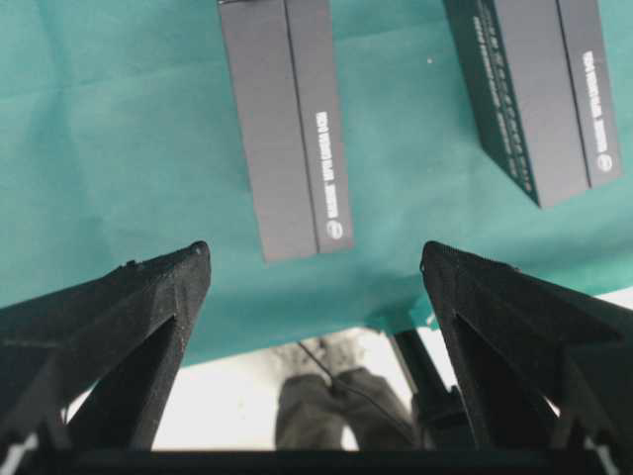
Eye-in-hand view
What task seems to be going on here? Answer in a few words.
Picking up a long dark box

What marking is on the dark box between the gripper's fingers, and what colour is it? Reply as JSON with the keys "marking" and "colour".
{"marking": "a line of printed text with a small round logo at its end", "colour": "white"}

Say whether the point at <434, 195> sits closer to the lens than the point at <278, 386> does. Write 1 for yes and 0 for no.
1

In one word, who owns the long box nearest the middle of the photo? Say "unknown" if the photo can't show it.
Unknown

